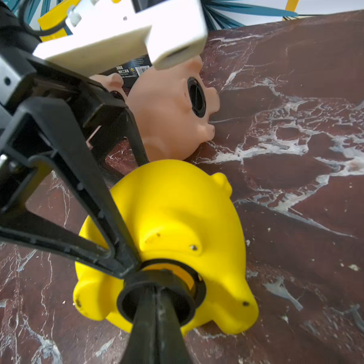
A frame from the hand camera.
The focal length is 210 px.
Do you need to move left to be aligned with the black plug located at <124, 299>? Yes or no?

yes

